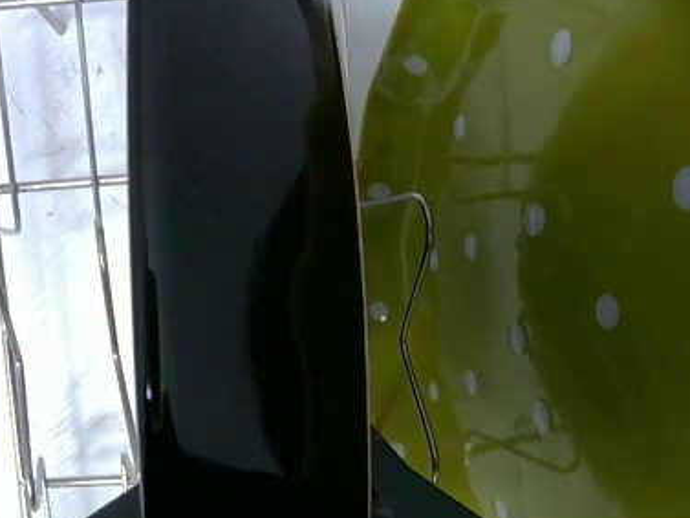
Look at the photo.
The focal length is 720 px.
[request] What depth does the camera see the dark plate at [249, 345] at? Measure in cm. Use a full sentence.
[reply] The range from the camera to the dark plate at [249, 345] is 6.9 cm.
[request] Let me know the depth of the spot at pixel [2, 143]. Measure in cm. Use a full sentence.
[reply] The spot at pixel [2, 143] appears at a camera distance of 27.3 cm.
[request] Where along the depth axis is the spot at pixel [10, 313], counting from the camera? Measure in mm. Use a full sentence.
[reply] Relative to the camera, the spot at pixel [10, 313] sits at a depth of 276 mm.
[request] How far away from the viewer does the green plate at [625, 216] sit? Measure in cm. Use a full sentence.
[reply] From the lens, the green plate at [625, 216] is about 14.2 cm away.
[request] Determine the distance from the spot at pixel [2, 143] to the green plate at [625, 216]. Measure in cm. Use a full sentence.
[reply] A string stretched from the spot at pixel [2, 143] to the green plate at [625, 216] would measure 23.0 cm.
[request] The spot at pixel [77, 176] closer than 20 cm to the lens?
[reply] no
